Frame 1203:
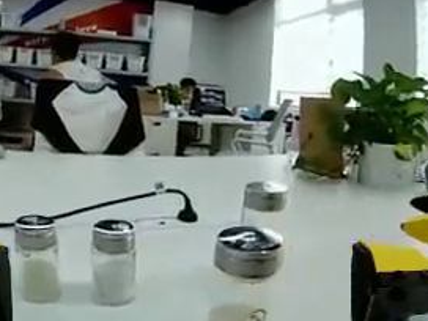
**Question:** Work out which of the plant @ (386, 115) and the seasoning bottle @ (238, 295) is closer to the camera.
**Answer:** the seasoning bottle

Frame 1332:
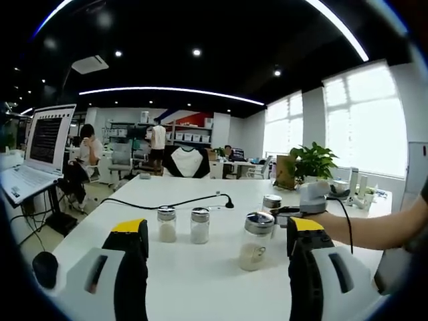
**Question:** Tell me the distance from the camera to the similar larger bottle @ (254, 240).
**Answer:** about 0.21 meters

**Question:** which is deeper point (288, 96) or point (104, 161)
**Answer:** point (288, 96)

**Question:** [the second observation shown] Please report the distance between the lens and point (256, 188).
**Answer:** about 0.93 meters

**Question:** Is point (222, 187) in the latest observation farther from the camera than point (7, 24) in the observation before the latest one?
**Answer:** nope

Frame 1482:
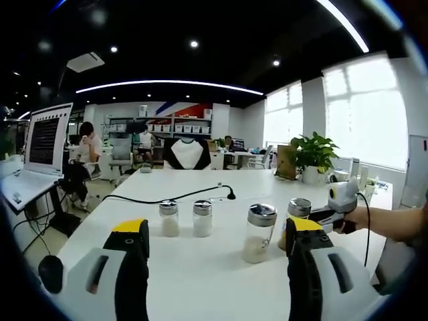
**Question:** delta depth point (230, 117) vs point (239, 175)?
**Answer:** about 4.30 meters

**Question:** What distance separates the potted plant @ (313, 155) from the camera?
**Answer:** about 0.76 meters

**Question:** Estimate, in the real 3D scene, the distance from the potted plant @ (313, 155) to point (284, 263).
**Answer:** about 0.76 meters

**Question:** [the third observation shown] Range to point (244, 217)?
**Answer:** about 0.42 meters

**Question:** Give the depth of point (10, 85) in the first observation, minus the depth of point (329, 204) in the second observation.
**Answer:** 3.55 meters

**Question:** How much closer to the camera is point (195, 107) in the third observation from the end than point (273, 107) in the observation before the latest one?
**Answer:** 0.61 meters

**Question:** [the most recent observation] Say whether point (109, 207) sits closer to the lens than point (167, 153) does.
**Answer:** yep

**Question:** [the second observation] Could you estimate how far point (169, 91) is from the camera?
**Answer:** about 4.19 meters

